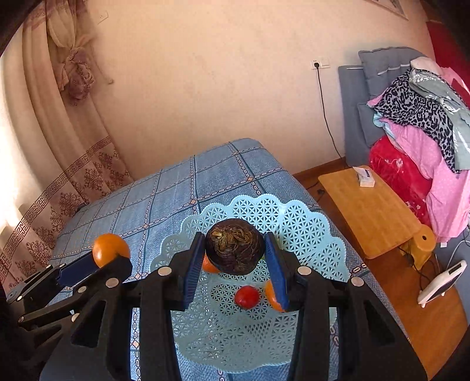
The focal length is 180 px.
<question>Determine the physical width of the dark brown round fruit at (234,242). Answer in a sentence.</question>
<answer>The span of the dark brown round fruit at (234,242) from edge to edge is 0.039 meters.</answer>
<question>Distance from camera: which is greater, the dark brown round fruit at (234,242) or the pale blue lattice basket at (221,335)? Answer in a sentence.</question>
<answer>Of the dark brown round fruit at (234,242) and the pale blue lattice basket at (221,335), the camera is farther from the pale blue lattice basket.</answer>
<question>Which is the more faraway one, the orange tomato at (108,245) or the red tomato at (247,297)? Answer in a sentence.</question>
<answer>Seen from the camera, of the orange tomato at (108,245) and the red tomato at (247,297) the further one is the red tomato.</answer>
